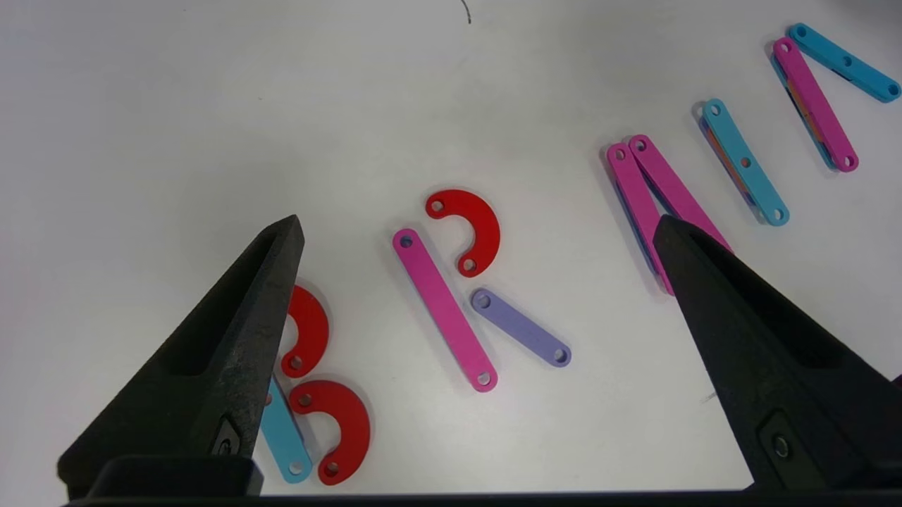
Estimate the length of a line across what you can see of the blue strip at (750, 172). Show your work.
Actual size ≈ 11.9 cm
Edge pixels: (707, 102), (782, 225)
Size in the image = √((782 − 707)² + (225 − 102)²) = 144 px
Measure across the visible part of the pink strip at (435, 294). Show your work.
Actual size ≈ 13.2 cm
Edge pixels: (399, 231), (489, 390)
Size in the image = √((489 − 399)² + (390 − 231)²) = 183 px
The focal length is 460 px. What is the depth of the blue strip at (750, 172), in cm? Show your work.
Depth = focal length × actual size / size in the image = 460 × 11.9 / 144 = 38.0 cm
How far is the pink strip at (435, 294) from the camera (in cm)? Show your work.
Depth = focal length × actual size / size in the image = 460 × 13.2 / 183 = 33.2 cm
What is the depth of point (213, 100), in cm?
33.9
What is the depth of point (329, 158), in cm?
34.4
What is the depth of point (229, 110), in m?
0.340
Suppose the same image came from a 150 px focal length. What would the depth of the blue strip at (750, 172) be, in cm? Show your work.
Depth = focal length × actual size / size in the image = 150 × 11.9 / 144 = 12.4 cm
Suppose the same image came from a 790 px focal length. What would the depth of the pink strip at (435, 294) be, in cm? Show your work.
Depth = focal length × actual size / size in the image = 790 × 13.2 / 183 = 57.0 cm
